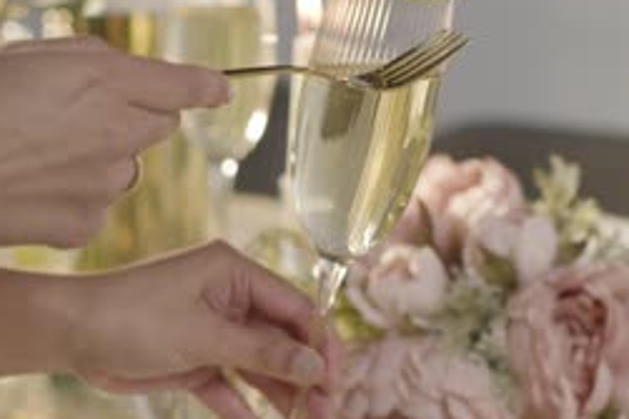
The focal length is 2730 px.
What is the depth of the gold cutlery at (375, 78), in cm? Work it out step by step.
Endpoints: (224, 75), (465, 33)
Actual size ~ 10.4 cm
Apparent size = sqrt((465 - 224)**2 + (75 - 33)**2) = 245 px
Distance from the camera = focal length * actual size / apparent size = 2730 * 10.4 / 245 = 115.9 cm
